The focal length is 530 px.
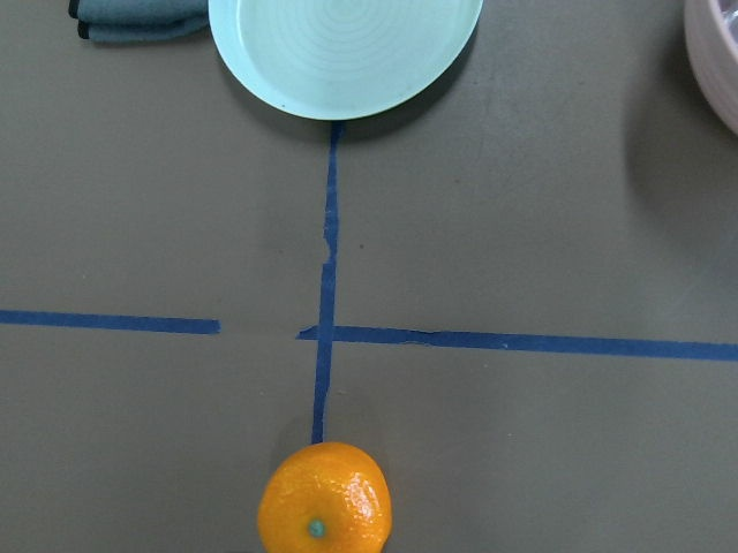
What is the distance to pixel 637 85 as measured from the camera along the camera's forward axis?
333 mm

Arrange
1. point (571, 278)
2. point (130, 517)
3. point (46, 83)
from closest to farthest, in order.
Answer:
1. point (571, 278)
2. point (130, 517)
3. point (46, 83)

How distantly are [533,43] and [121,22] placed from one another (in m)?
0.29

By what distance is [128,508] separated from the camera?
1.157 feet

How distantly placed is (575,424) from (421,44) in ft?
0.85

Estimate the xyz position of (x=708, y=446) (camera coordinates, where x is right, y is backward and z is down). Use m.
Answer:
(0.193, -0.303, 0.098)

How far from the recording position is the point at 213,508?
0.34m

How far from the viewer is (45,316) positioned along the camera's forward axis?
1.243ft

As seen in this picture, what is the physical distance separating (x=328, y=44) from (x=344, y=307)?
0.18 m

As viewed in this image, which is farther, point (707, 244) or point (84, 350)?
point (84, 350)

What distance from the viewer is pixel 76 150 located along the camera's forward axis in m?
0.39

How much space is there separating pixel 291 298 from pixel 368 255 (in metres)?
0.06

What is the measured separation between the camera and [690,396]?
0.31 meters

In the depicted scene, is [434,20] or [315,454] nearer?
[315,454]

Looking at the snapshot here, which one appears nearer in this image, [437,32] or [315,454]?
[315,454]

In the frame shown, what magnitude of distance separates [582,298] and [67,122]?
38.2 centimetres

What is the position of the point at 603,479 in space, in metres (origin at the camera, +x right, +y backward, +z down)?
(0.136, -0.310, 0.120)

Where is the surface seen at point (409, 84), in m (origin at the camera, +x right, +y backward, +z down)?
(0.026, -0.346, -0.123)

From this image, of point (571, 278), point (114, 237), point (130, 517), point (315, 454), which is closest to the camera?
point (315, 454)

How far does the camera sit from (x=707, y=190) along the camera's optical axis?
1.047ft

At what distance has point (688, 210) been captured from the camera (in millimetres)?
319

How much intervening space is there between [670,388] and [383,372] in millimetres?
169

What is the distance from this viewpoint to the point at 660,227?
32.1 cm
